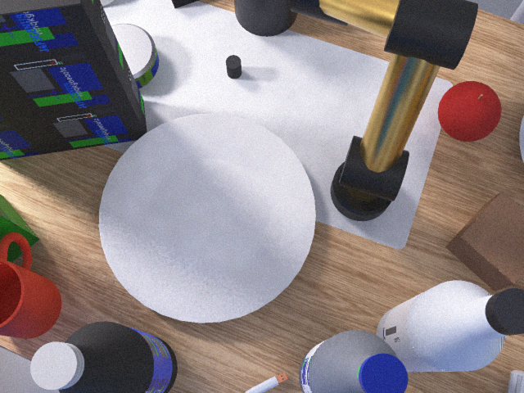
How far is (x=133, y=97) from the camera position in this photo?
0.68 meters

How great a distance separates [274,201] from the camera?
71.8 centimetres

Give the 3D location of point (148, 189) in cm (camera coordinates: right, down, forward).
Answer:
(-14.0, -0.9, 72.3)

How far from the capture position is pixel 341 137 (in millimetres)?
749

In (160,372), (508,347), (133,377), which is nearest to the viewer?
(133,377)

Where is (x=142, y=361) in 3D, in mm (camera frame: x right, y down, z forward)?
(-99, 137, 485)

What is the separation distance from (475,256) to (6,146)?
1.851 feet

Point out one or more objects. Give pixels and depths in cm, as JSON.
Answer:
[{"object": "bottle", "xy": [106, 362], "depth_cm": 44.4}]

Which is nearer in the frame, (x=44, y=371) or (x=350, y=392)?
(x=44, y=371)

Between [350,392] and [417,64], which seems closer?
[350,392]

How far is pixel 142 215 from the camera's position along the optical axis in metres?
0.71

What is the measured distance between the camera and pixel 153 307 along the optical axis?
667mm

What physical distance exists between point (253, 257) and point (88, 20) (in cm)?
33.0

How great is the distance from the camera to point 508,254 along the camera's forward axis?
64.6cm

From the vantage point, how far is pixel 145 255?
697 millimetres

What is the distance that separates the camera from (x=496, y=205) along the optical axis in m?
0.66

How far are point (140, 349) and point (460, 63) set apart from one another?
0.56 meters

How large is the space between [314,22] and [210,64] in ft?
0.51
